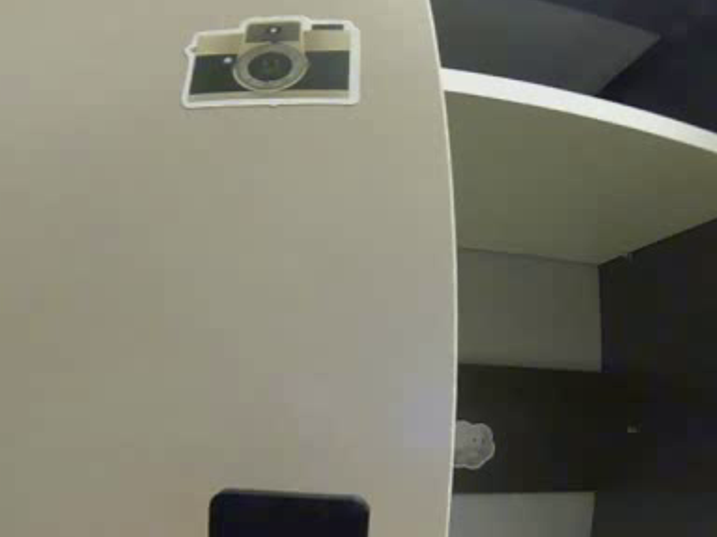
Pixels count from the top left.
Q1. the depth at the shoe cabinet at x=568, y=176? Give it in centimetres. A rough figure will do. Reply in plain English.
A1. In this image, the depth of the shoe cabinet at x=568, y=176 is roughly 36 centimetres.

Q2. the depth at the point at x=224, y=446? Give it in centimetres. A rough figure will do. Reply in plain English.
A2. In this image, the depth of the point at x=224, y=446 is roughly 15 centimetres.

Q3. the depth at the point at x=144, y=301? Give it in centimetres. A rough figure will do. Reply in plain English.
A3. In this image, the depth of the point at x=144, y=301 is roughly 17 centimetres.

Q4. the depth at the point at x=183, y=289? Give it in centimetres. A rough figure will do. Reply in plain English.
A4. In this image, the depth of the point at x=183, y=289 is roughly 17 centimetres.

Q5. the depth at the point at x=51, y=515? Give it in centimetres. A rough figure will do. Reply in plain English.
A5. In this image, the depth of the point at x=51, y=515 is roughly 15 centimetres.

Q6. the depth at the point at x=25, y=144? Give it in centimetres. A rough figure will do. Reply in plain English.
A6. In this image, the depth of the point at x=25, y=144 is roughly 19 centimetres.

